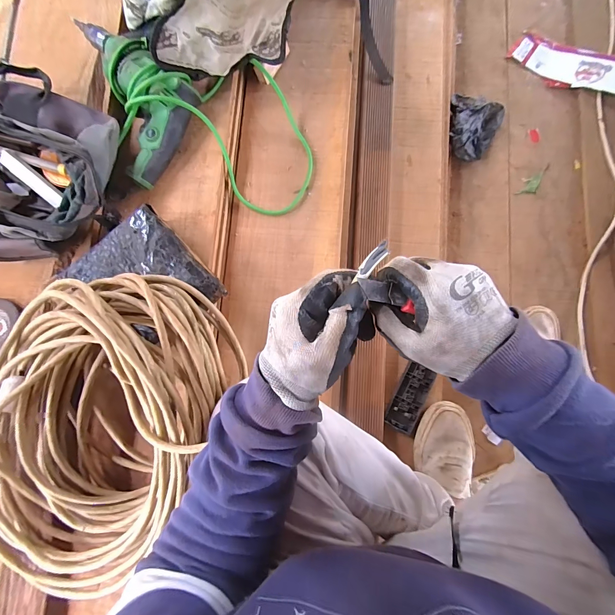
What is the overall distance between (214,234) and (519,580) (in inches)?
22.51

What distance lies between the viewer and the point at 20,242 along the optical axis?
456 mm

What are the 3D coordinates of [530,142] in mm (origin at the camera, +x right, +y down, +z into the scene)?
(577, -427, 824)

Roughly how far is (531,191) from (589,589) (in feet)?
2.671

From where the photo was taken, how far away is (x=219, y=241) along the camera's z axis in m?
0.546

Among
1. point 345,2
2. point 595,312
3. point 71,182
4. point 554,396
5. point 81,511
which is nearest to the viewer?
point 554,396

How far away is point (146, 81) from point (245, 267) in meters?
0.318

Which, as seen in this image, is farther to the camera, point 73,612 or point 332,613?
point 73,612

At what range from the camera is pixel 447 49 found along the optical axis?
2.605 feet

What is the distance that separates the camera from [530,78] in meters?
0.854

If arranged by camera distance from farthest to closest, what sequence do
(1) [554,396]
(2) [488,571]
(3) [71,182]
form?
(3) [71,182] → (2) [488,571] → (1) [554,396]

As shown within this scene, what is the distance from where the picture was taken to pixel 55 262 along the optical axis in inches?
19.32

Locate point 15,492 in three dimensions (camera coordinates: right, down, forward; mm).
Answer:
(-394, 250, 430)

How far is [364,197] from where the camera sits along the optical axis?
0.673m

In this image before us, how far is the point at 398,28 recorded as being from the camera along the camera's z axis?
0.777 metres

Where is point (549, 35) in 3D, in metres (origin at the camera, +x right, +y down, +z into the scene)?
(0.662, -0.745, 0.871)

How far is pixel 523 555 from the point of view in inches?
12.29

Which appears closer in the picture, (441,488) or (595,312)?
(441,488)

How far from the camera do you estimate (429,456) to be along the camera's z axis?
0.588 m

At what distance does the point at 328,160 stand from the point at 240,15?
241 mm

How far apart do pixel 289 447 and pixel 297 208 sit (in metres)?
0.413

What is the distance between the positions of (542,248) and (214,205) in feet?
2.535

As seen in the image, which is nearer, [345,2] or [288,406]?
[288,406]
